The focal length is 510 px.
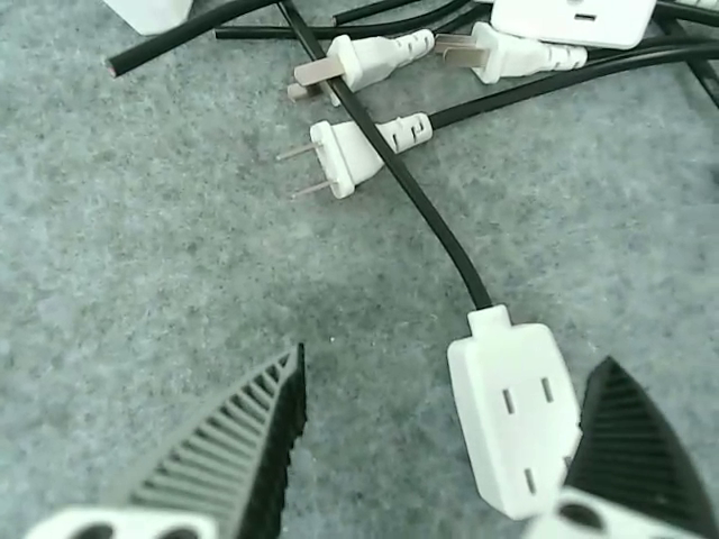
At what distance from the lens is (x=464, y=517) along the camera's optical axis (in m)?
0.150

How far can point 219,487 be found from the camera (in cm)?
8.1

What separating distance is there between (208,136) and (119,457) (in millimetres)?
94

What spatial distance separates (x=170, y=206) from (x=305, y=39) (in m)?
0.063

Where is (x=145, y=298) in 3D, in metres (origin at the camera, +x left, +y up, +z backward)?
(0.058, -0.009, -0.146)

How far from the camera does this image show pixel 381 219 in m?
0.154

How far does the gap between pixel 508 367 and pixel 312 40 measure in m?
0.109

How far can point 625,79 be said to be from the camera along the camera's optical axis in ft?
0.542

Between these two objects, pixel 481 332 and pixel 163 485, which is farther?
pixel 481 332

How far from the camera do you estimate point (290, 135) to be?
155 mm

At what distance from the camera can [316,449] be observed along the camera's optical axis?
147mm

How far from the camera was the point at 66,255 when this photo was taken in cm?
14.5

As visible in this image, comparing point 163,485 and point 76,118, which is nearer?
point 163,485

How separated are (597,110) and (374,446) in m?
0.125

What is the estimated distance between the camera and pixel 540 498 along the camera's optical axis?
134mm

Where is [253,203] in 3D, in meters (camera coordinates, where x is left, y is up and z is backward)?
(0.028, 0.018, -0.151)
